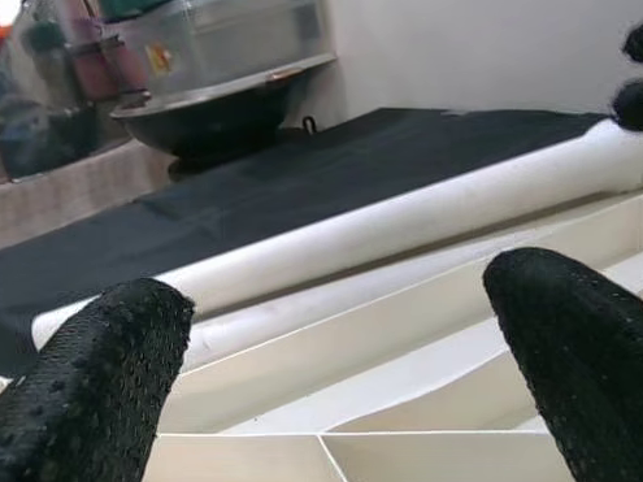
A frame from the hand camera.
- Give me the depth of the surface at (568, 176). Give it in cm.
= 34
